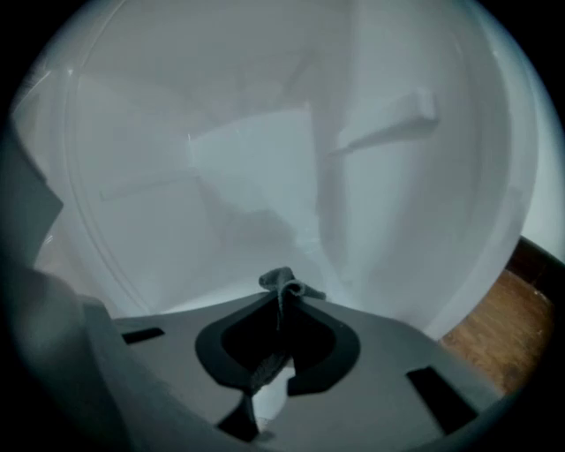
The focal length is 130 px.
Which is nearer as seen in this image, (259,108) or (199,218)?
(259,108)

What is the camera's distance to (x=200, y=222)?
0.20m

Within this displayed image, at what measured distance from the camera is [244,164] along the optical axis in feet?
0.57

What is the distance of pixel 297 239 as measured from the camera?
8.35 inches

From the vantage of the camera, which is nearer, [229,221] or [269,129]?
[269,129]

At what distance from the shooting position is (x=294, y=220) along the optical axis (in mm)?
201

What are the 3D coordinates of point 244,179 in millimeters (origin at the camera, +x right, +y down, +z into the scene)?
(-53, -66, 182)

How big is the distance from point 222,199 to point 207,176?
0.04 meters

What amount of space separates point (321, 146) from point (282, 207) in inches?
3.90

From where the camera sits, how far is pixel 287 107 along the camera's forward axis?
0.14 m

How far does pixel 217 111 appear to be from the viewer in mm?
140

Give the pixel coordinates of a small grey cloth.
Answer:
[283,282]

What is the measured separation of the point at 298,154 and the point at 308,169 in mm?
23

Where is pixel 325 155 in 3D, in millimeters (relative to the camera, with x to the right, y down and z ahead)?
(55, -89, 155)

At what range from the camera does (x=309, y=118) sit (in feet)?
0.45

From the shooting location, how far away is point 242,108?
138 mm
